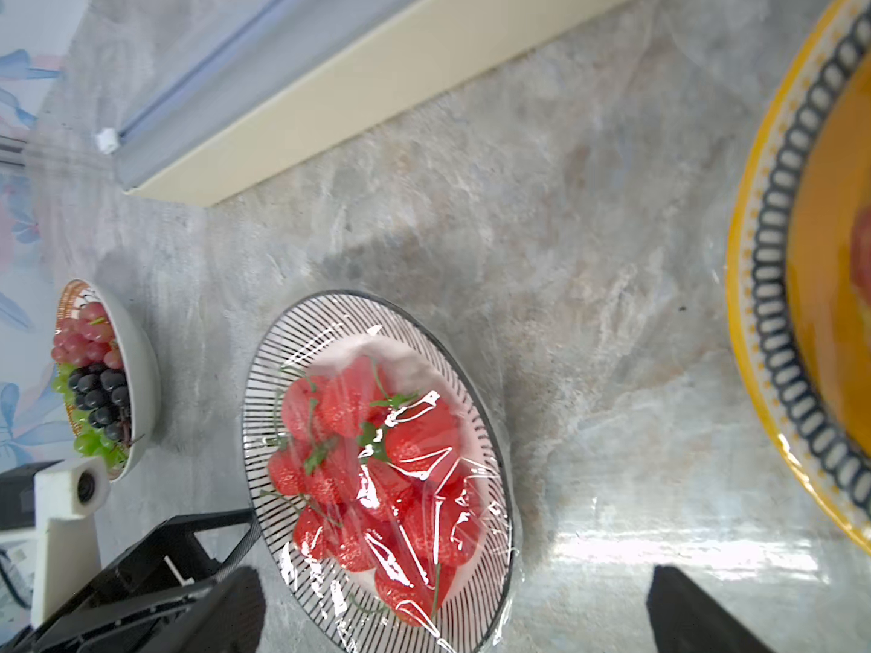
Along where the gripper points, the separation between its tips and the plastic wrap located at (377, 473) is 10 centimeters.
With respect to the fingers, the plastic wrap located at (377, 473) is located on the left.
